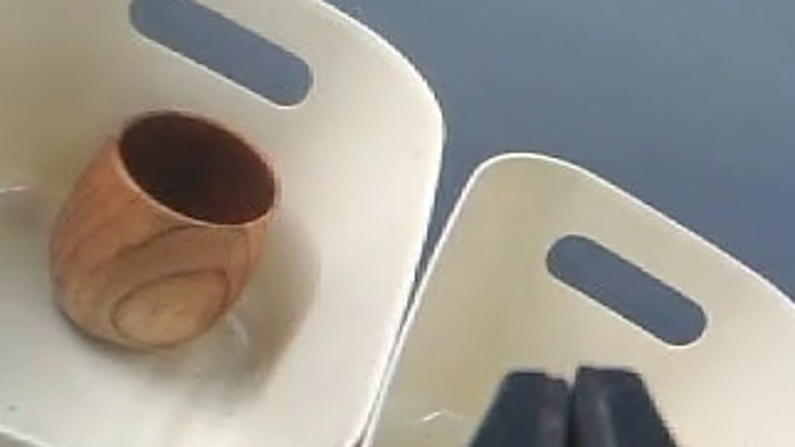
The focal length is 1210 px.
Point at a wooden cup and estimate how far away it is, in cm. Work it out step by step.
Position in the image: (156, 238)
Opposite edges: (107, 340), (215, 124)
Size in the image = √((215 - 107)² + (340 - 124)²) = 241 px
Physical size ≈ 9.1 cm
Depth = focal length × physical size / size in the image = 1210 × 9.1 / 241 = 45.7 cm
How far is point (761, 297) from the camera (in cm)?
50.8
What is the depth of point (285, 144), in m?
0.50
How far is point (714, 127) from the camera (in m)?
0.86
